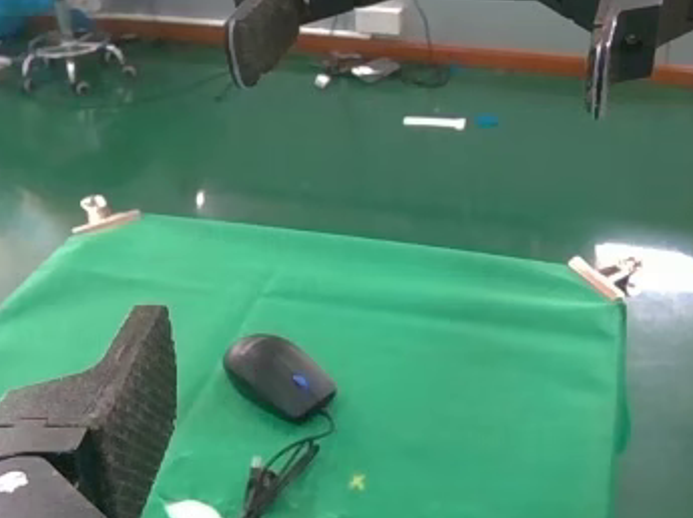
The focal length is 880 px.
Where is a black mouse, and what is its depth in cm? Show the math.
Pixel: (278, 374)
Edge pixels: (239, 338), (316, 415)
Size in the image = √((316 - 239)² + (415 - 338)²) = 109 px
Real size ≈ 9.3 cm
Distance = focal length × real size / size in the image = 880 × 9.3 / 109 = 75.1 cm
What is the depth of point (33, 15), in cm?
320.5
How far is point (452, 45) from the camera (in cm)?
312.9
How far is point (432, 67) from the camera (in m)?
3.158
